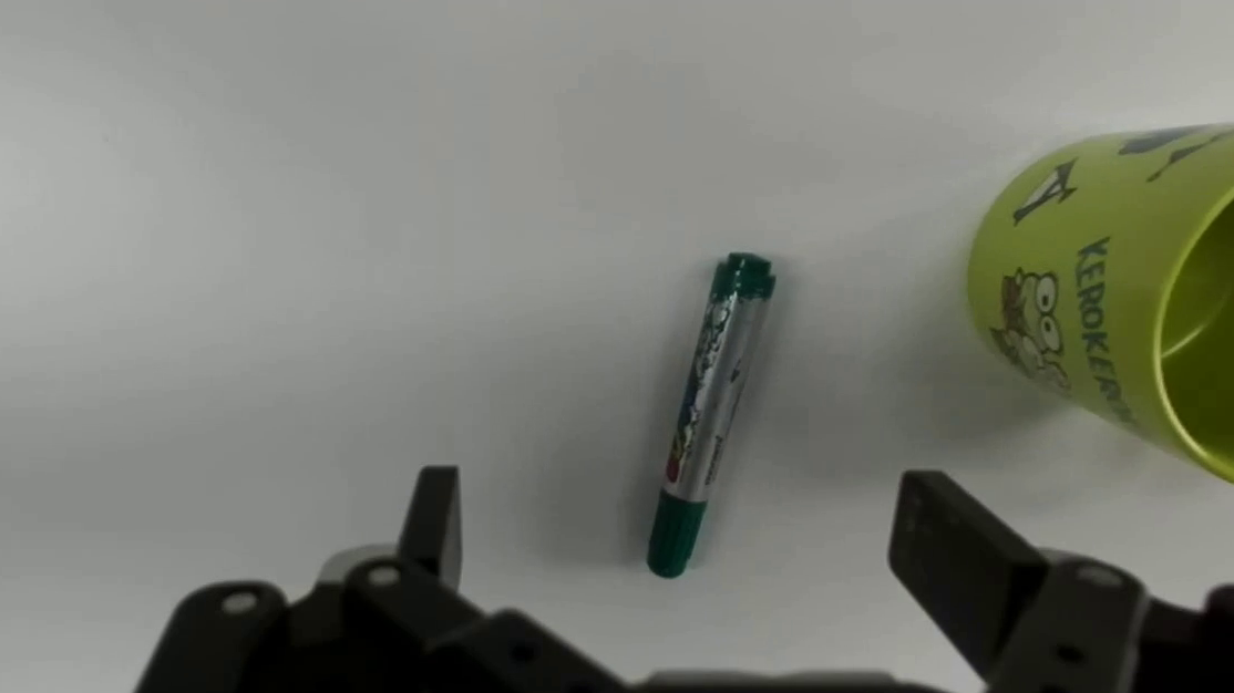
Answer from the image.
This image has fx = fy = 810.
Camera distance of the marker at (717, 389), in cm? approximately 27.5 cm
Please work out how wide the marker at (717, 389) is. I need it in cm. approximately 1.9 cm
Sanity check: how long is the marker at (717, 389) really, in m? approximately 0.120 m
